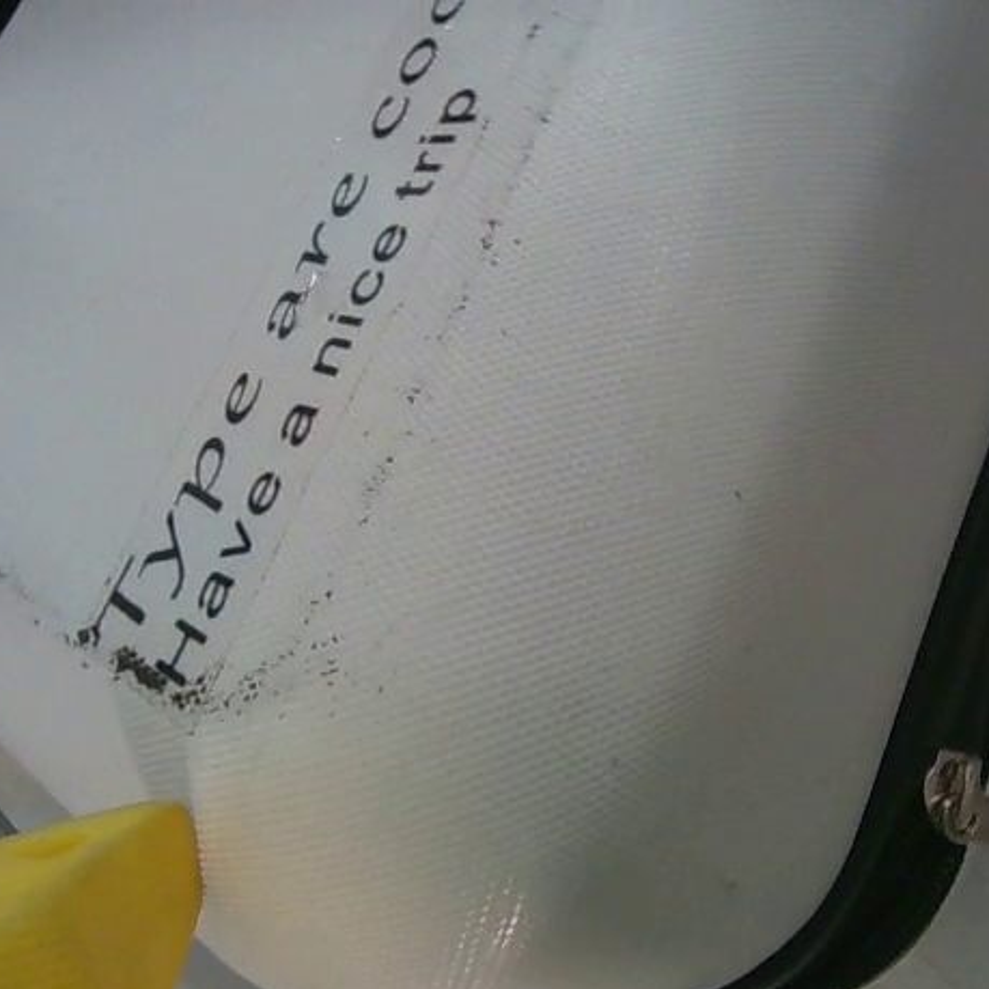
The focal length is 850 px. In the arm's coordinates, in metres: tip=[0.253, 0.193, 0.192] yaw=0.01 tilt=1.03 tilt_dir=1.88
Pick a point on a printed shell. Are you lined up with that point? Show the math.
Printed shell: at (578, 539)
Where the gripper would land if lowered vertically: (624, 839)
Gap right in the image: about 0.004 m
Gap up in the image: about 0.026 m
Image right, in the arm's axes = (cos(yaw), sin(yaw)) = (cos(0.01), sin(0.01)) = (1.000, 0.010)
Image up, in the arm's axes = (-sin(yaw), cos(yaw)) = (-0.010, 1.000)
Move = gap right * image right + gap up * image up = 0.004 * (1.000, 0.010) + 0.026 * (-0.010, 1.000) = (0.004, 0.026) m
New position = tip + move = (0.253, 0.193) + (0.004, 0.026) = (0.257, 0.219) m
Distance to move = sqrt(0.004^2 + 0.026^2) = 0.026 m
Lined up (within 0.02 m)? 0.026 >= 0.02, so no
